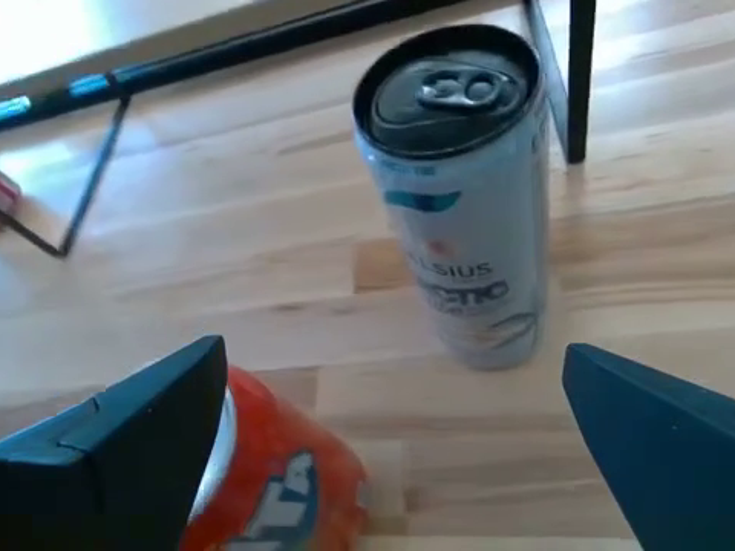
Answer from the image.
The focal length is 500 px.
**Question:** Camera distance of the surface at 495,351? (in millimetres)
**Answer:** ~238 millimetres

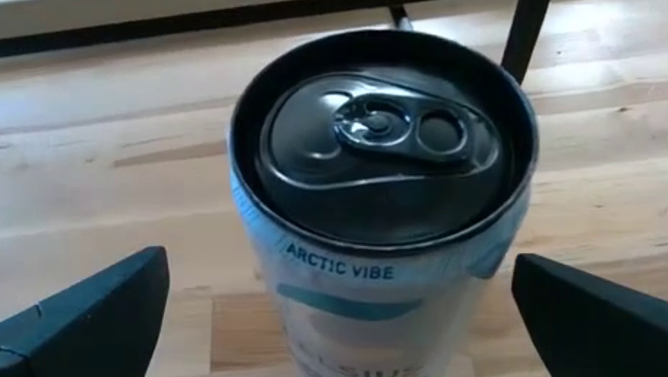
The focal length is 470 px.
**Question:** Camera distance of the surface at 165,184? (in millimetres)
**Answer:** ~282 millimetres

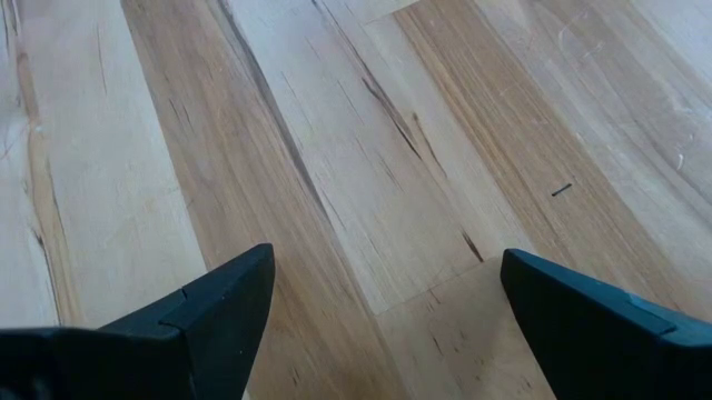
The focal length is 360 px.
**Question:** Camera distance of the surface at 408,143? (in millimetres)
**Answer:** ~130 millimetres

